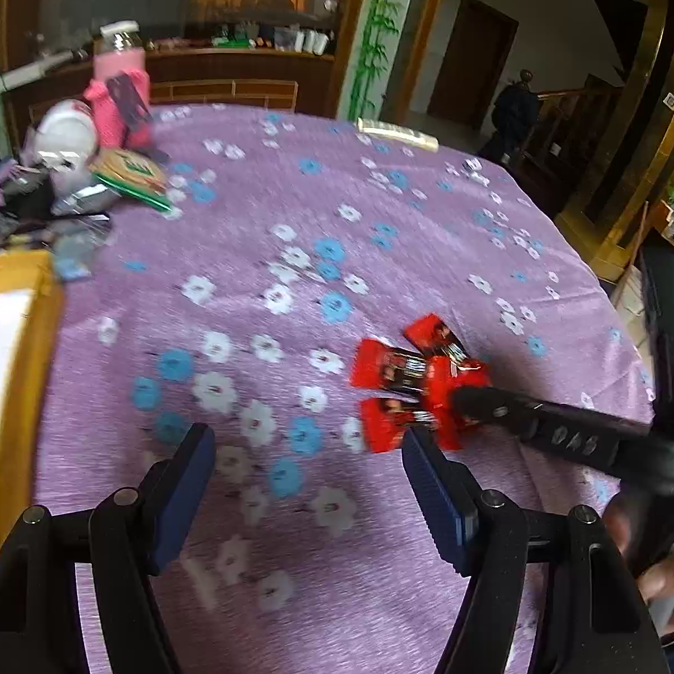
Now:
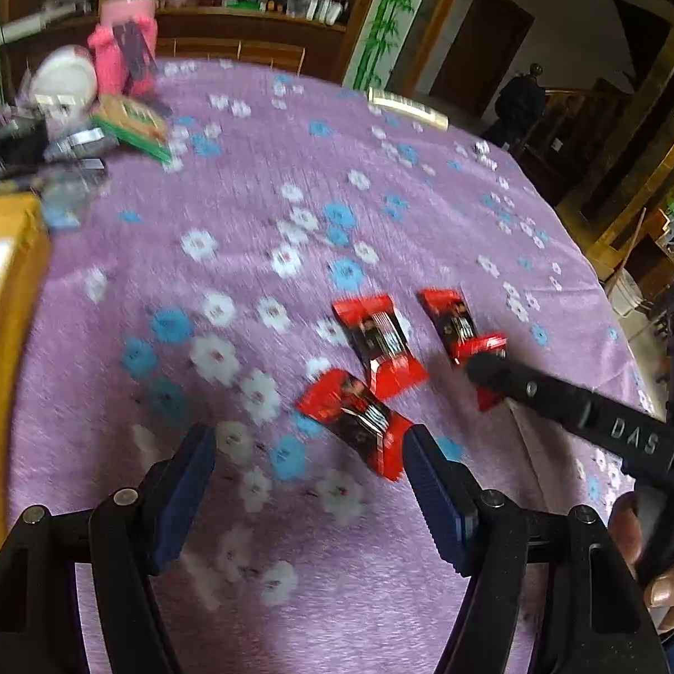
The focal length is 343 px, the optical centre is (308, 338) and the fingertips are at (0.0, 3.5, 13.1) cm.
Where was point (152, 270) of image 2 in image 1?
[156, 315]
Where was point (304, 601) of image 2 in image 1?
[300, 608]
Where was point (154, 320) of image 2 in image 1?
[158, 360]
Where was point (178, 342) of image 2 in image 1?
[181, 379]
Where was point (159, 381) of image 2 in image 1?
[164, 413]
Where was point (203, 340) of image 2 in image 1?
[203, 376]
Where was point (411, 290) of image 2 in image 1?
[400, 316]
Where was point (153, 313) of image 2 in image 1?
[158, 354]
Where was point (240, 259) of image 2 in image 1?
[236, 300]
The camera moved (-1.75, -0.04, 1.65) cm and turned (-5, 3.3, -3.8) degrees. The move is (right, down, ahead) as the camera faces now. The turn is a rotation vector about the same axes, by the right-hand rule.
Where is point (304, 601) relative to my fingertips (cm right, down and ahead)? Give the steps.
Same point in image 1: (300, 608)
Lens distortion: too large to triangulate
Estimated depth ≈ 11.7 cm
Right of the camera ≈ -0.2 cm
Down from the camera ≈ 11.5 cm
From the fingertips = (right, down, depth) − fingertips = (-0.2, 11.5, 11.7) − (0.0, 3.5, 13.1) = (-0.2, 8.0, -1.4) cm
Between the fingers? no
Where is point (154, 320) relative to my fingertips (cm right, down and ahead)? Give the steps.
Same point in image 1: (158, 360)
Lens distortion: small
Corrected for the turn = (158, 360) rotated by (5, -3.3, 3.8) degrees = (134, 319)
Shift in x = 134 − 154 = -20 px
Pixels from centre = 134 − 308 = -174 px
Depth = (focal length × move right − pixels from centre × move ahead) / shift = (343 × (-1.75) − (-174) × 1.65) / (-20) = (-600.25 − (-287.1)) / (-20) = -313.15 / (-20) = 15.7 cm
Right of the camera ≈ -7.6 cm
Down from the camera ≈ -0.9 cm
From the fingertips = (right, down, depth) − fingertips = (-7.6, -0.9, 15.7) − (0.0, 3.5, 13.1) = (-7.6, -4.4, 2.6) cm
Between the fingers? no
